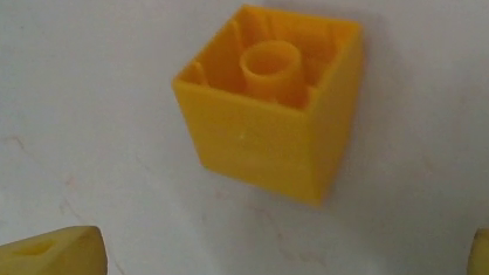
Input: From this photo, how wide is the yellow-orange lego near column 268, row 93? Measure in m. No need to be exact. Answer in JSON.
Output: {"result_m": 0.04}
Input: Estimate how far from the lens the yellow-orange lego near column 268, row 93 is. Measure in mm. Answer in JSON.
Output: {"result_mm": 96}
